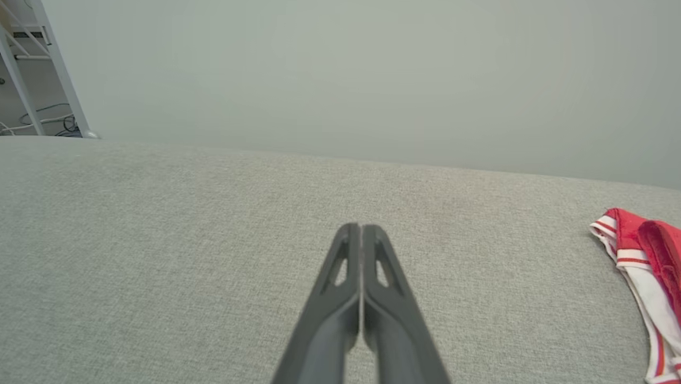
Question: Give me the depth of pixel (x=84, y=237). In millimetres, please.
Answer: 337 millimetres

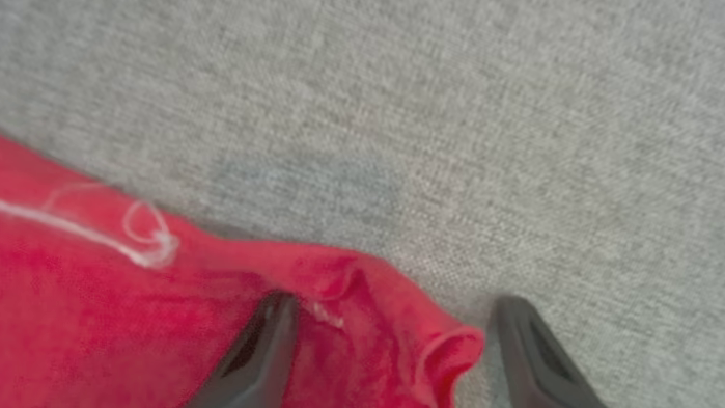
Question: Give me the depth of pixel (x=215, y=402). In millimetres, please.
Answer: 75 millimetres

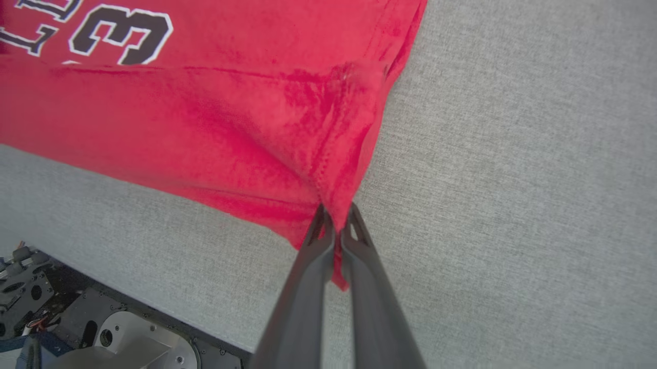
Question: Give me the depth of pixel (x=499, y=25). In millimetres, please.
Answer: 145 millimetres

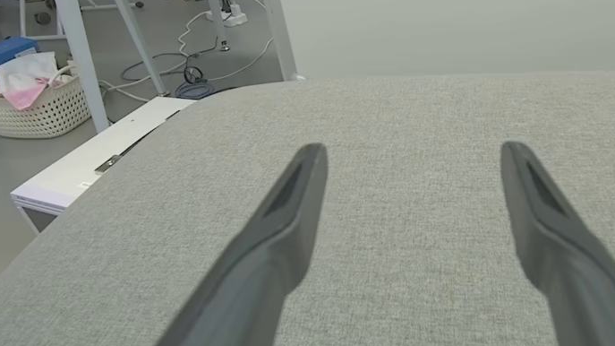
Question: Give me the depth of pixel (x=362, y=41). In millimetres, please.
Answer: 704 millimetres

